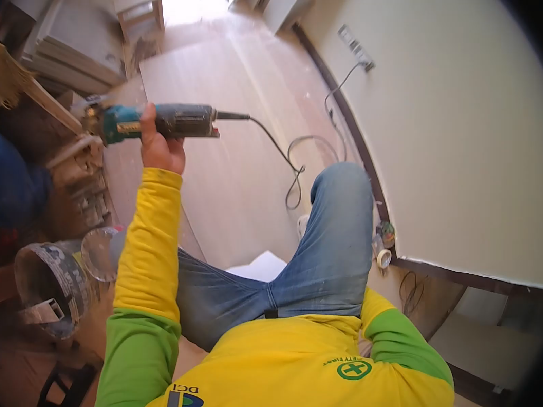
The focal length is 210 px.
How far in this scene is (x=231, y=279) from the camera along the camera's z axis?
16.53 inches

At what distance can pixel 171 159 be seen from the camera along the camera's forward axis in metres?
0.292

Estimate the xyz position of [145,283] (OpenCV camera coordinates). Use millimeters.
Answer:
(-176, 114, 242)

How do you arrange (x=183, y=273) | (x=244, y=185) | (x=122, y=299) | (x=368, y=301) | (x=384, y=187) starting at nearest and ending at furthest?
(x=122, y=299) → (x=183, y=273) → (x=368, y=301) → (x=244, y=185) → (x=384, y=187)

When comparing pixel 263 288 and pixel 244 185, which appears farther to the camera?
pixel 244 185

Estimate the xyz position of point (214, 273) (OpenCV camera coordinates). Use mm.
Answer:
(-113, 144, 400)

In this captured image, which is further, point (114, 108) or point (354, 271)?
point (354, 271)

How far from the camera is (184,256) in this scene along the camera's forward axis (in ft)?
1.220

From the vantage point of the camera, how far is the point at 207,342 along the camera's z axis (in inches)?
14.03

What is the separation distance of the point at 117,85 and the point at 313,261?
1015mm

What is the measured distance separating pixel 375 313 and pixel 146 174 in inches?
20.42

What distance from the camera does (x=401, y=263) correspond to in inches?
36.87

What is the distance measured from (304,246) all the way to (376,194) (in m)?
0.688

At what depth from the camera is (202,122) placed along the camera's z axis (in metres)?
0.296

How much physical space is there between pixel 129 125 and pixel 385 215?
41.50 inches

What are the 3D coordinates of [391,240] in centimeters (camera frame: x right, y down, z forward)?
(62.1, 18.9, 94.7)

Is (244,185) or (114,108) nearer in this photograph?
(114,108)

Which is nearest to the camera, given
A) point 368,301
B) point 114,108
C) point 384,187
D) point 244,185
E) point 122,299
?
point 122,299

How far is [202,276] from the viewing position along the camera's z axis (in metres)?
0.375

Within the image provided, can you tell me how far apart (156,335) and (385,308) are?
0.448 metres

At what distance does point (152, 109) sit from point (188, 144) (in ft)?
1.593

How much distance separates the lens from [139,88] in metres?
0.663

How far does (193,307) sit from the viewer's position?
33.4cm
